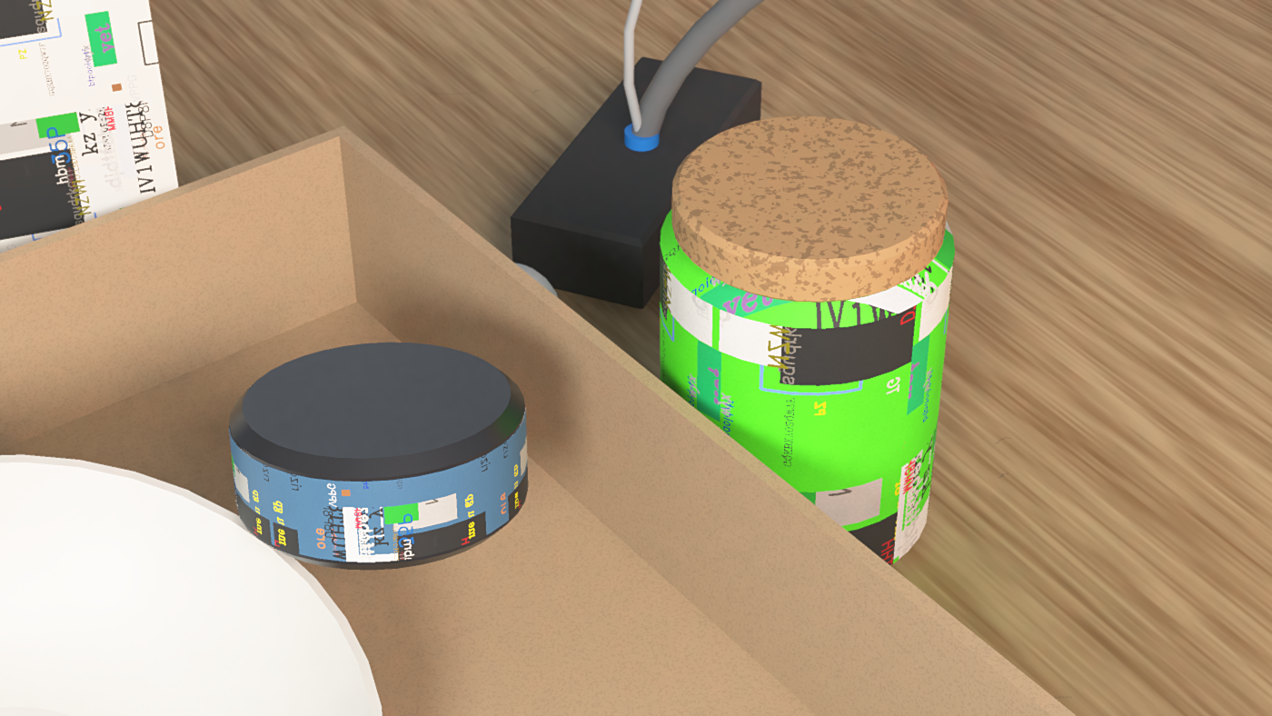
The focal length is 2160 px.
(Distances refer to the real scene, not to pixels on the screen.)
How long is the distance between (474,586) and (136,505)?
112 mm

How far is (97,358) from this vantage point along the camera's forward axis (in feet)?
2.431

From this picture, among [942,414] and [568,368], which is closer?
[568,368]

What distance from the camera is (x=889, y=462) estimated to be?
2.145 ft

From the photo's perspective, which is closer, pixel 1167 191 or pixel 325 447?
pixel 325 447

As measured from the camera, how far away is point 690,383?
64.8 cm

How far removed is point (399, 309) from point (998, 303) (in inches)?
8.74

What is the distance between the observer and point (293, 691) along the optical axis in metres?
0.611

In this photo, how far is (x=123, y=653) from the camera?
0.627 metres

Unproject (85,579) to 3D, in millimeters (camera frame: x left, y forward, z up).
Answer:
(160, 628, -64)

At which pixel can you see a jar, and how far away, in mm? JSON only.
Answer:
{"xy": [815, 312], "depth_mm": 613}

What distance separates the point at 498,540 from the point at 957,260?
232mm

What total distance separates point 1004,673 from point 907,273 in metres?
0.125

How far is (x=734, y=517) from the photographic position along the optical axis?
0.632 meters

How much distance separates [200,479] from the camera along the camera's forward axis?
2.371ft

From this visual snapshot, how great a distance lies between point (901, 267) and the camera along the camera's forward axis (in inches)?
24.18

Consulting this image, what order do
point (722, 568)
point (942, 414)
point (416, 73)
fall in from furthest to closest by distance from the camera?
point (416, 73) → point (942, 414) → point (722, 568)

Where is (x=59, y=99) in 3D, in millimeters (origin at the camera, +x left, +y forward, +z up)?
(188, 702, 84)
